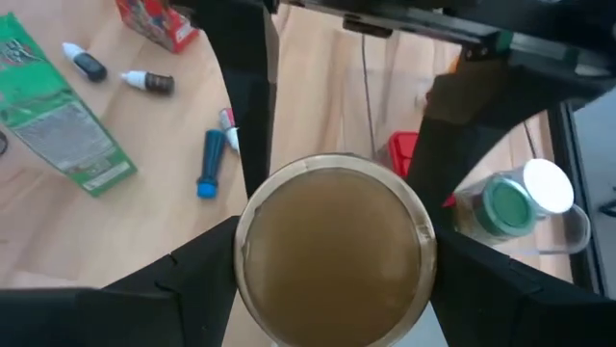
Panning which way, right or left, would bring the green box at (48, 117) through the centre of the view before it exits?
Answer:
Left
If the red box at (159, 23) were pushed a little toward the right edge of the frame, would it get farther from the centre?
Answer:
No
